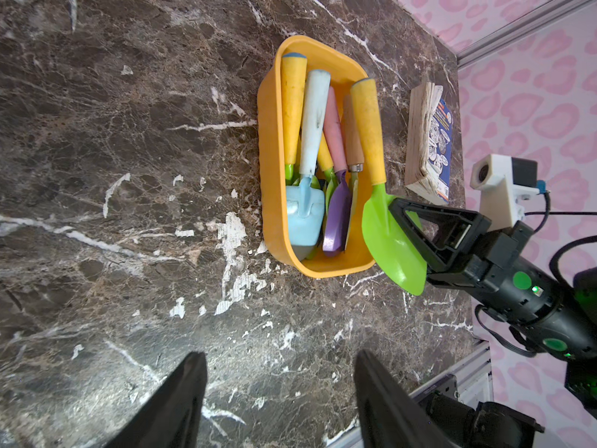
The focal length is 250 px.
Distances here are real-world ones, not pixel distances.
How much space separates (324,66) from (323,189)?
13.7 centimetres

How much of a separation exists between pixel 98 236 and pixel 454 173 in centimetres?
71.2

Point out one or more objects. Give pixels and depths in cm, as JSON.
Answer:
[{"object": "table", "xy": [86, 193], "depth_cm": 19.8}, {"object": "shovel", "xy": [370, 140], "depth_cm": 32.9}, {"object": "box", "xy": [266, 154], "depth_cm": 27.3}]

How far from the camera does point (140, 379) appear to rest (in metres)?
0.215

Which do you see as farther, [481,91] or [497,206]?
[481,91]

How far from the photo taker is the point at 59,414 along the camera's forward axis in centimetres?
18.1

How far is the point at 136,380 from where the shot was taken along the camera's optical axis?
0.213 meters

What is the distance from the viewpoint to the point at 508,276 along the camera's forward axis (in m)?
0.239

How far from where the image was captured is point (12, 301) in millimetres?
168

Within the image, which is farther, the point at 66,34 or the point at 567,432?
the point at 567,432

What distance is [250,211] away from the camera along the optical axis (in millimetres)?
292

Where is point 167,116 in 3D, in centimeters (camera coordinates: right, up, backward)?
(-13.2, 10.0, -24.1)

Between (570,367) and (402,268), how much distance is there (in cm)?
15.3

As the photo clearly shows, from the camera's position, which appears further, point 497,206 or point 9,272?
point 497,206

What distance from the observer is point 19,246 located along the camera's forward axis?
172mm

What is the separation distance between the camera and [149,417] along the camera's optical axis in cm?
6.1

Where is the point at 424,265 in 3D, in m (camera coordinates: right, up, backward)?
(0.128, -0.040, -0.267)

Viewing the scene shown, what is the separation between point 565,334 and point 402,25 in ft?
1.829
